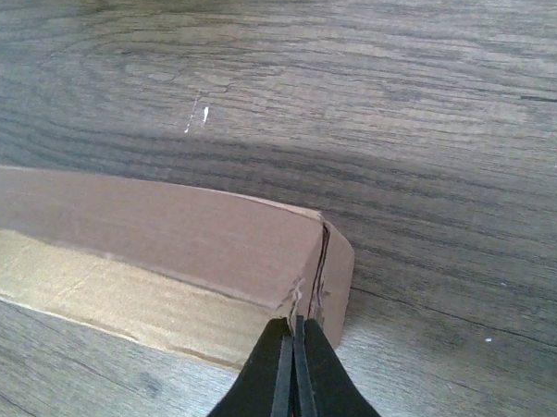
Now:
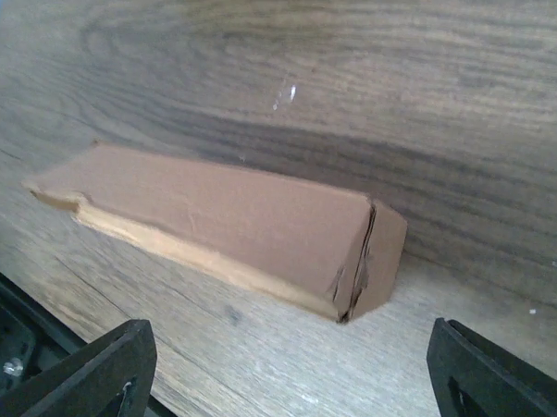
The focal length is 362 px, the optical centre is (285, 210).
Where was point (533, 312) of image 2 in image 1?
[489, 340]
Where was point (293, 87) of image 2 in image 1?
[206, 108]
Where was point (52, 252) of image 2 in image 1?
out of view
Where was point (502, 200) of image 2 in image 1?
[443, 219]
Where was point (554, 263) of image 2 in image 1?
[503, 284]
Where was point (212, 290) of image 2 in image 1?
[123, 356]
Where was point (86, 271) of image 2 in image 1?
out of view
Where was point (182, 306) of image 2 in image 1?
[86, 381]
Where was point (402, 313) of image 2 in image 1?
[350, 359]
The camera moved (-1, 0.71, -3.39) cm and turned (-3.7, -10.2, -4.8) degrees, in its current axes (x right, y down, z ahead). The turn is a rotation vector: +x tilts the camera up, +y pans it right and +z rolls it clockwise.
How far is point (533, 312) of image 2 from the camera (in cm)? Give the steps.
Same point in image 1: (489, 340)
Lens distortion: small
Without the rotation = (489, 340) rotated by (3.7, 10.2, 4.8) degrees = (565, 349)
Shift in y = 349 - 312 = 37 px
Pixels from centre = 349 - 210 = 139 px
Depth = (focal length * move down - pixels from centre * move ahead) / shift = (362 * 0.71 - 139 * (-3.39)) / 37 = (257.02 - (-471.21)) / 37 = 728.23 / 37 = 19.7 cm
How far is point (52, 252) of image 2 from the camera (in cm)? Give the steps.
Same point in image 1: out of view, so can't triangulate
Depth ~ 36.0 cm
